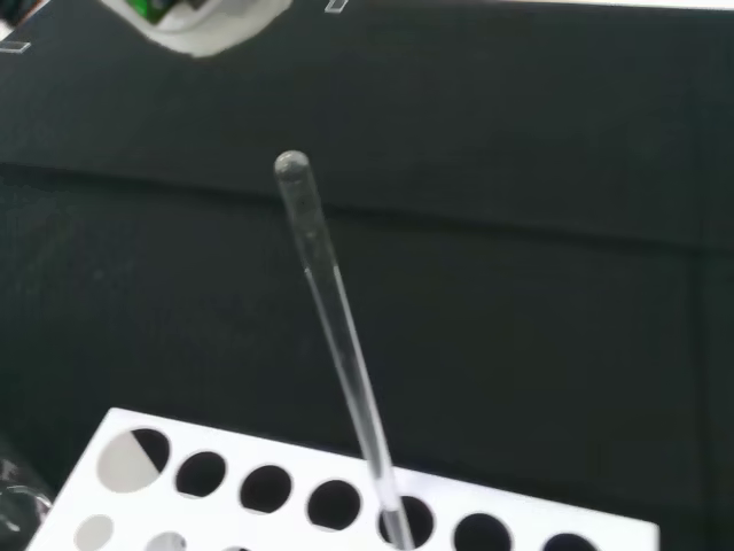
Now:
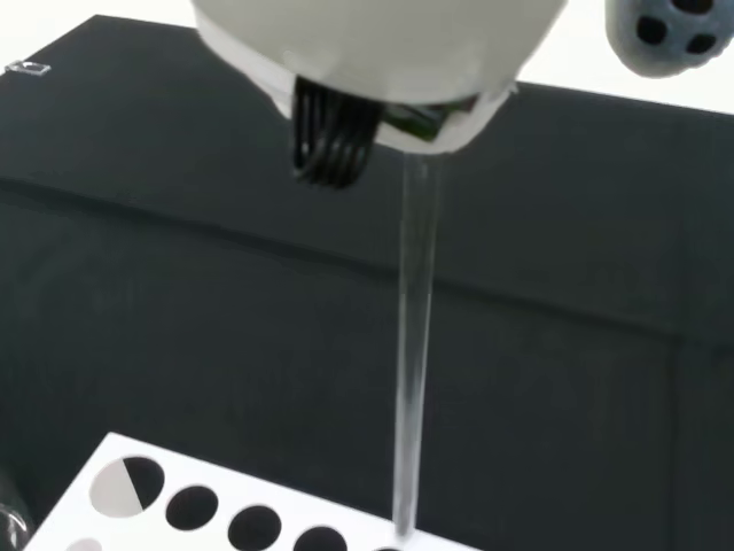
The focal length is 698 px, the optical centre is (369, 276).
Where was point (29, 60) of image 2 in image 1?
[8, 39]
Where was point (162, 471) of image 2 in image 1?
[168, 440]
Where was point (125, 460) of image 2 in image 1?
[132, 432]
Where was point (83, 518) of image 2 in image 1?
[92, 495]
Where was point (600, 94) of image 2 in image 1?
[600, 3]
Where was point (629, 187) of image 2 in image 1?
[636, 99]
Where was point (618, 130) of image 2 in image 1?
[622, 39]
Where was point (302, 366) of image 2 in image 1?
[310, 321]
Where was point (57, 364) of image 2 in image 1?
[65, 343]
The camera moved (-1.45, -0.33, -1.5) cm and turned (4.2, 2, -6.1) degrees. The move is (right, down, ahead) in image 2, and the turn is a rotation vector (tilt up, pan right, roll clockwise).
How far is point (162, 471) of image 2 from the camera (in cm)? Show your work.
Same point in image 1: (168, 440)
Lens distortion: small
Without the rotation = (168, 440) rotated by (-4.2, -2, 6.1) degrees = (118, 473)
Disparity in x = 118 - 162 = -44 px
Pixels from centre = 118 - 369 = -251 px
Depth = (focal length * move right - pixels from centre * move ahead) / disparity = (698 * (-1.45) - (-251) * (-1.5)) / (-44) = (-1012.1 - 376.5) / (-44) = -1388.6 / (-44) = 31.6 cm
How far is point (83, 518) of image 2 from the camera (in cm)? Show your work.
Same point in image 1: (92, 495)
Lens distortion: small
Without the rotation = (92, 495) rotated by (-4.2, -2, 6.1) degrees = (31, 523)
Disparity in x = 31 - 83 = -52 px
Pixels from centre = 31 - 369 = -338 px
Depth = (focal length * move right - pixels from centre * move ahead) / disparity = (698 * (-1.45) - (-338) * (-1.5)) / (-52) = (-1012.1 - 507) / (-52) = -1519.1 / (-52) = 29.2 cm
